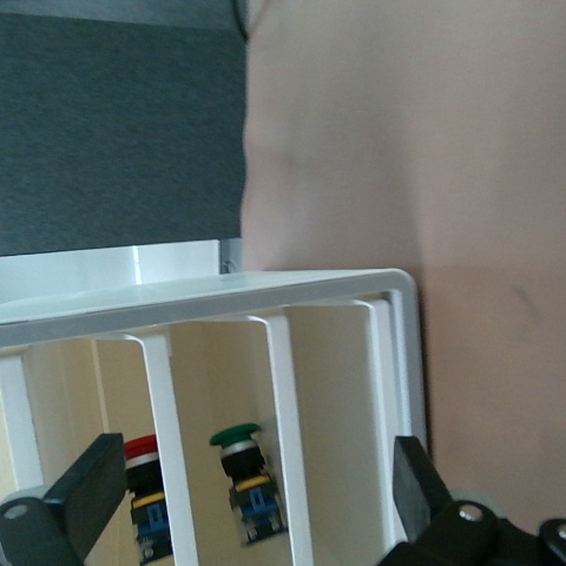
**Question:** Which side of the fingers is the red button near (144, 497) on, and how far over? Measure in centimeters. Leave out the unit. Use signs: + is left. It may not be in the frame, in which case answer "null".
**Answer:** +8.5

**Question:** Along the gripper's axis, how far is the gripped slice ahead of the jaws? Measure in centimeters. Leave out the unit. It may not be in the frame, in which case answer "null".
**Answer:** null

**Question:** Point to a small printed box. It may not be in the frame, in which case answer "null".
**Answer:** null

**Question:** Give a pixel on the green-capped button, and its distance along the optical axis in centimeters. It may not be in the frame, in which case answer "null".
**Answer:** (239, 478), 31.8 centimetres

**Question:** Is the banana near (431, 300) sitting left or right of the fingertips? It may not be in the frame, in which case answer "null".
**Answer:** null

